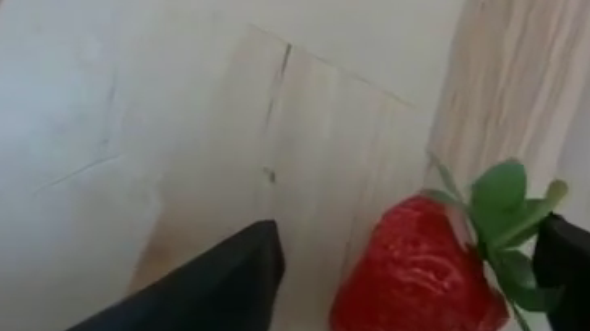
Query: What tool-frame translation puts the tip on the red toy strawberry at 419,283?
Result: 0.3 centimetres to the right / 0.3 centimetres down / 1.1 centimetres back
